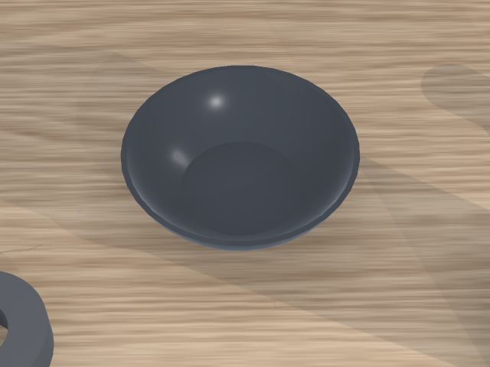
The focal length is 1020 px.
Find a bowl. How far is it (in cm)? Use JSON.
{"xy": [240, 157], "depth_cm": 55.7}
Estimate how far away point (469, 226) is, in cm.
53.1
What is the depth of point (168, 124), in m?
0.552
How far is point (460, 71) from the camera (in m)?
0.603
